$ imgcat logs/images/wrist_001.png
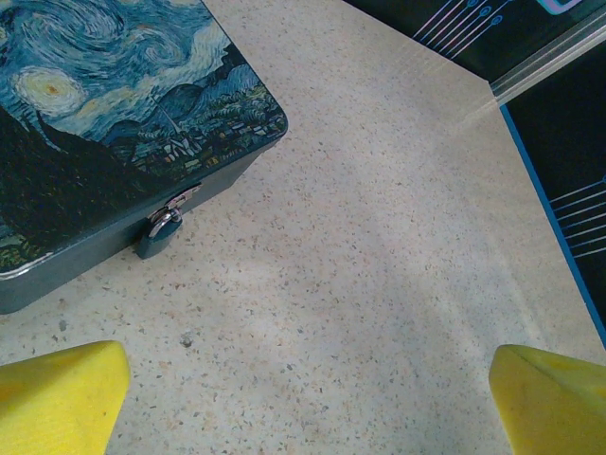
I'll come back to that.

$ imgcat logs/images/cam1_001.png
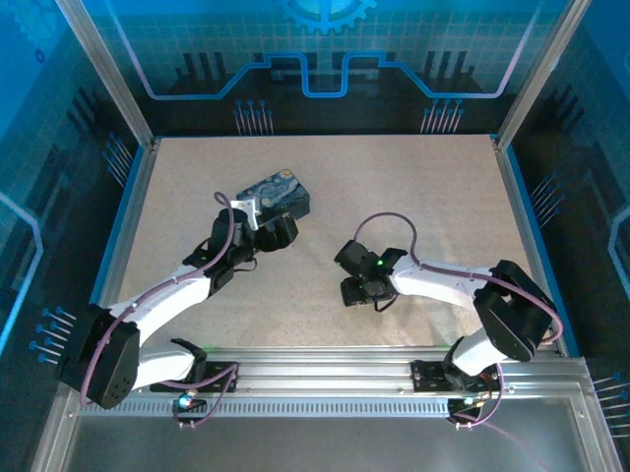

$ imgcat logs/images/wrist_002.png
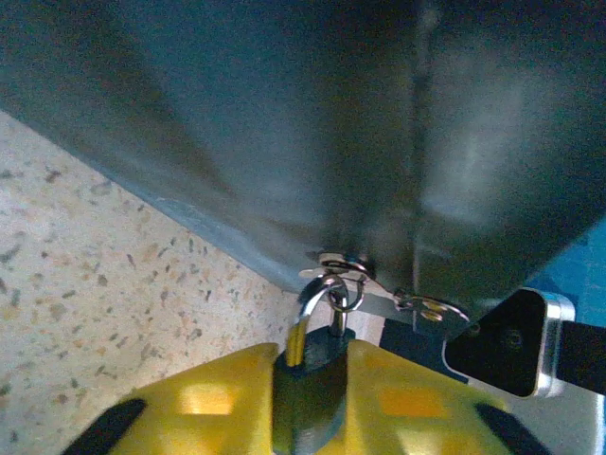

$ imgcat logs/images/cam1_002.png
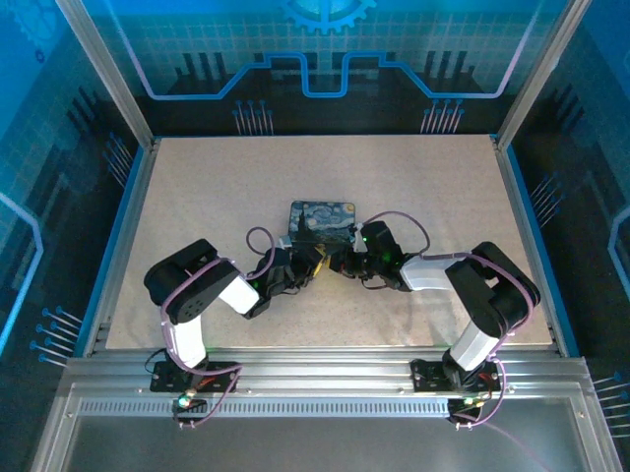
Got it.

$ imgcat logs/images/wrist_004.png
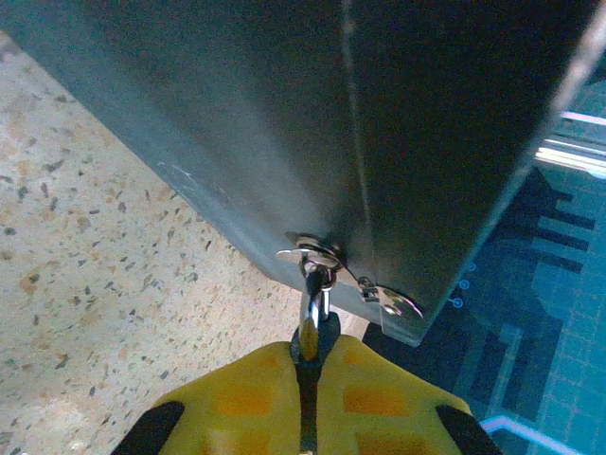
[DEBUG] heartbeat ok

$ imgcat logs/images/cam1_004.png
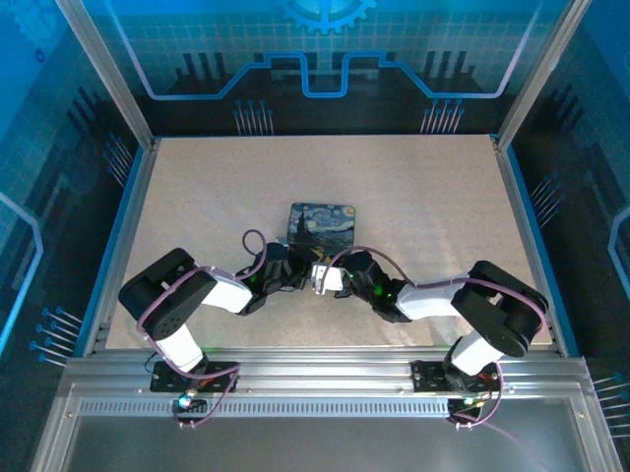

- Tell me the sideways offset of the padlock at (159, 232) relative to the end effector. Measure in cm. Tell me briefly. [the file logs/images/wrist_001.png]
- Just about 8.2 centimetres left.
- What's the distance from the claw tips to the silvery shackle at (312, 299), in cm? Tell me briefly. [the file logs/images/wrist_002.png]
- It's 1.9 centimetres.
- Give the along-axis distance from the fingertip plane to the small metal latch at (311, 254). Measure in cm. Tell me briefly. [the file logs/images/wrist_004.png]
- About 1.2 centimetres along the axis.
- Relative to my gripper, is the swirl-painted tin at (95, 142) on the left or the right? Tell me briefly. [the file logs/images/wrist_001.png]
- For the swirl-painted tin at (95, 142), it's left.
